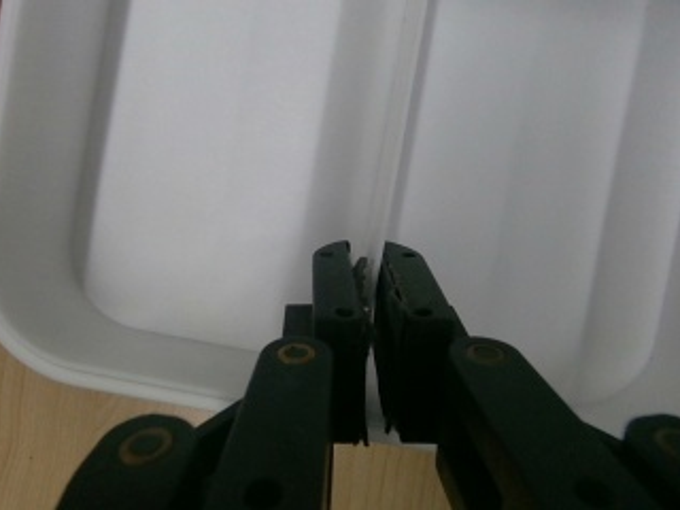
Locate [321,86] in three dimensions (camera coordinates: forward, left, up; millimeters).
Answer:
(194, 8, 71)

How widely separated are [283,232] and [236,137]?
46 millimetres

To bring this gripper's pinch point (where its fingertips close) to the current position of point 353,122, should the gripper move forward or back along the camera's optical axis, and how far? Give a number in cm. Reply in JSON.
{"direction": "forward", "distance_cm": 8.0}

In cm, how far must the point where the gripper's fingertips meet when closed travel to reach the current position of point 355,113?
10.4

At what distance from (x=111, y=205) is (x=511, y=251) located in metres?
0.170

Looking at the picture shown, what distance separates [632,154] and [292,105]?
0.144 metres

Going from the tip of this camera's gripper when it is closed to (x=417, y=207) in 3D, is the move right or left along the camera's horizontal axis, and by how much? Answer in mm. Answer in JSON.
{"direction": "right", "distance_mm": 28}

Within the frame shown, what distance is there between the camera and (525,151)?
19.7cm

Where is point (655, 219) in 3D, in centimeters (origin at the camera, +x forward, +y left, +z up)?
(19.7, -13.1, 1.5)

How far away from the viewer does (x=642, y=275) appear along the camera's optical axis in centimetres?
19.7

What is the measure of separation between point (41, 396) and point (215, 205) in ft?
0.422

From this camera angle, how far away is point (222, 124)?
196mm

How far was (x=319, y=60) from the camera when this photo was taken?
0.636ft

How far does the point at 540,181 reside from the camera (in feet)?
0.646

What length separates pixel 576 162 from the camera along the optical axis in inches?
7.78

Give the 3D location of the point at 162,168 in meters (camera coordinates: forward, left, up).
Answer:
(0.195, 0.077, 0.037)

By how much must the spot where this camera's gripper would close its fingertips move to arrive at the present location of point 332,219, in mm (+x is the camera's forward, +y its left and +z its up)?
(80, 7, 22)

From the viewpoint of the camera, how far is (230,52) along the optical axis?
194mm

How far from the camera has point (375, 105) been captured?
0.193m

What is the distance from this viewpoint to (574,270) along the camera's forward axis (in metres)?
0.197

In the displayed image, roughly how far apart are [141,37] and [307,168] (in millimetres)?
91
